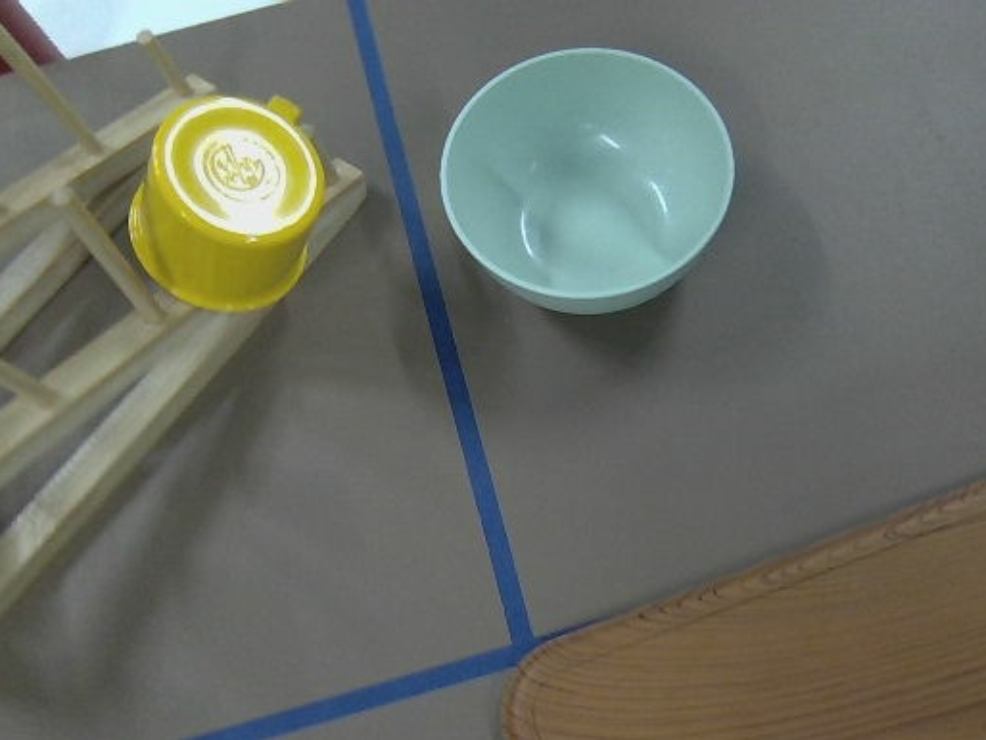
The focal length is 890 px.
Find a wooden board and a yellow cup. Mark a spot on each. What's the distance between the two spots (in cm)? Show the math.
Wooden board: at (948, 714), depth ≈ 34.0 cm
Yellow cup: at (229, 200), depth ≈ 27.8 cm
Gap across the image ≈ 30.4 cm
Depth gap = 34.0 - 27.8 = 6.2 cm
Straight-line distance = √(gap across the image² + depth gap²) = √(30.4² + 6.2²) = 31.0 cm
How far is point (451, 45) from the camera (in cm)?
42.4
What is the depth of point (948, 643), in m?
0.346
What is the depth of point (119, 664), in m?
0.353
